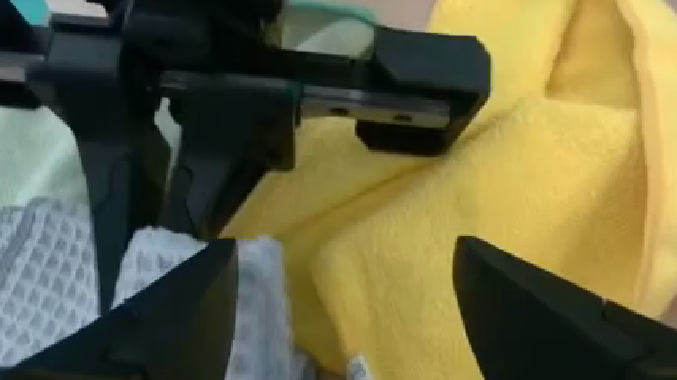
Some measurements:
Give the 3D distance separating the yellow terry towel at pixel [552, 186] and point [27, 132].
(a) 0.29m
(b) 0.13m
(a) 0.29m

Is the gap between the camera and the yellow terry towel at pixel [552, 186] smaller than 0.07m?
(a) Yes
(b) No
(b) No

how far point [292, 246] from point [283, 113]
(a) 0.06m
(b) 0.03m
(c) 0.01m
(a) 0.06m

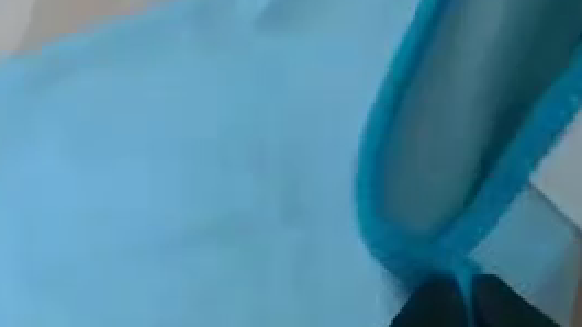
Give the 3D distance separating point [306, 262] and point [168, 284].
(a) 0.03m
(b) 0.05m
(b) 0.05m

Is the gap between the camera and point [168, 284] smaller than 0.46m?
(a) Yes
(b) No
(a) Yes

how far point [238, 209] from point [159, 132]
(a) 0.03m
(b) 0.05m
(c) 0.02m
(b) 0.05m

